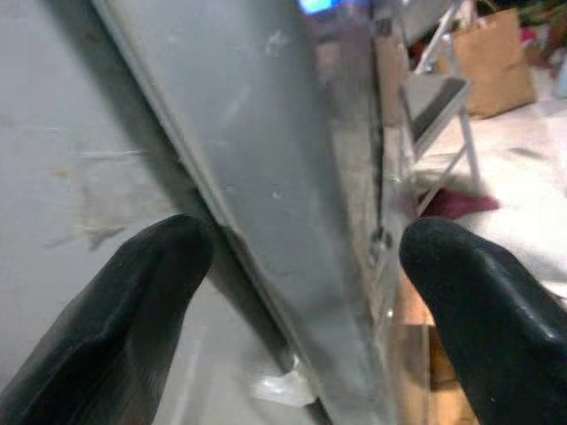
In camera coordinates, pixel x=279, y=33 has a depth of 77 mm.
Pixel x=373, y=397 lies at a distance from pixel x=279, y=33 of about 161 mm.
The depth of pixel x=131, y=57 is 80 mm.
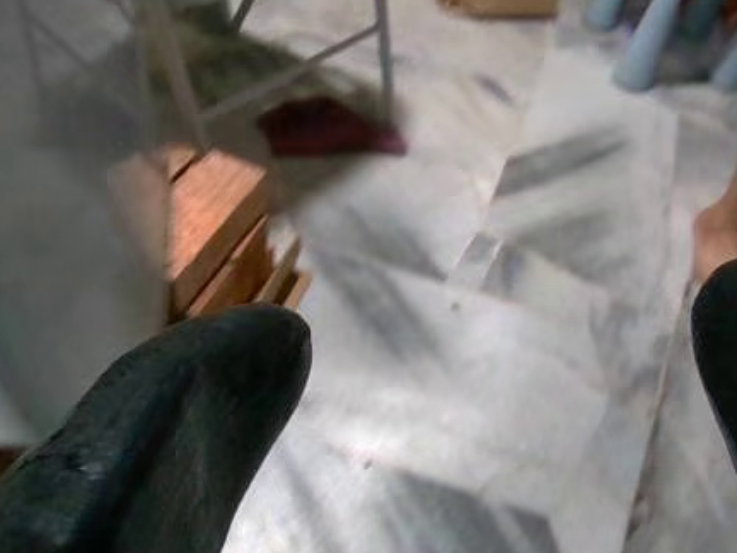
In camera coordinates, pixel x=255, y=338 has a depth of 90 mm.
Pixel x=577, y=473 lies at a distance from pixel x=422, y=219 of about 470 mm.
The depth of pixel x=301, y=437 is 874 mm.
